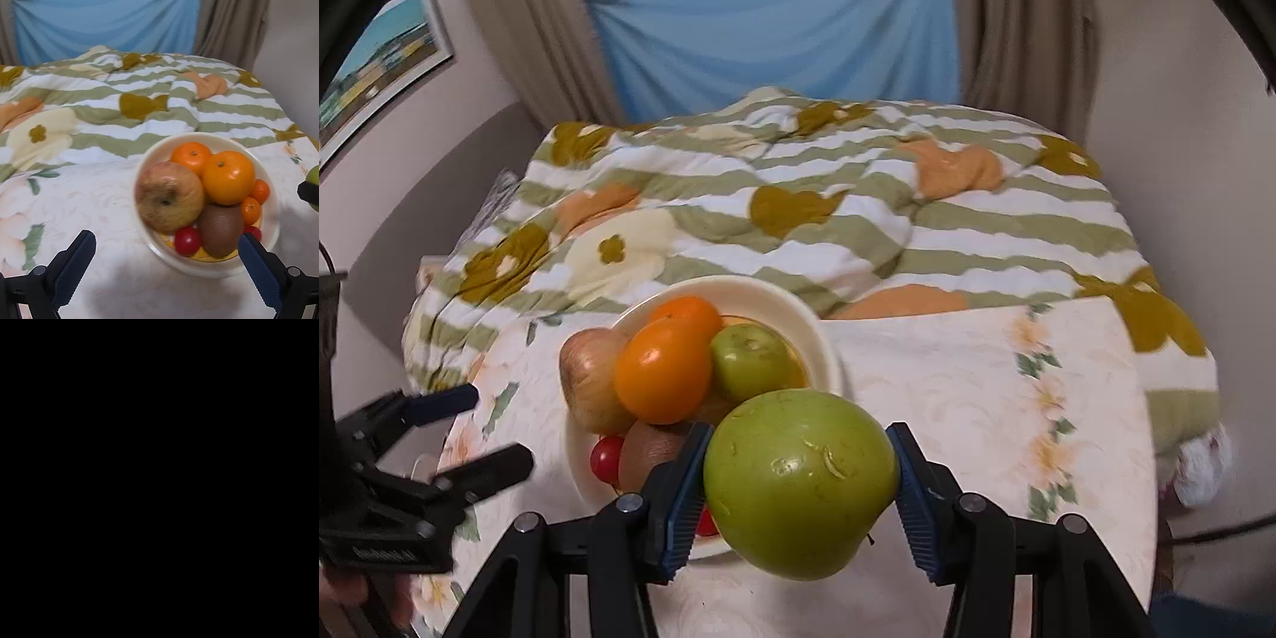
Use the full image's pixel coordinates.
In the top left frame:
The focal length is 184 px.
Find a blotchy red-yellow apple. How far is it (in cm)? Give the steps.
Pixel: (169, 196)
Endpoints: (160, 162), (179, 229)
Apparent span = √((179 - 160)² + (229 - 162)²) = 70 px
Real span ≈ 6.9 cm
Distance from the camera = focal length · real span / apparent span = 184 · 6.9 / 70 = 18.1 cm
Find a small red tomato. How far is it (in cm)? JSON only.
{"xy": [187, 240], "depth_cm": 18.2}
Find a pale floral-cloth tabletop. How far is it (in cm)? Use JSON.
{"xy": [122, 312], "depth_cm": 15.9}
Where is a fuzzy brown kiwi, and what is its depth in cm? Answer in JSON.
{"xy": [219, 230], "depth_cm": 17.9}
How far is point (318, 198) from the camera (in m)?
0.122
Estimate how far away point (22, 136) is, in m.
0.454
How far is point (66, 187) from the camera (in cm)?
23.2
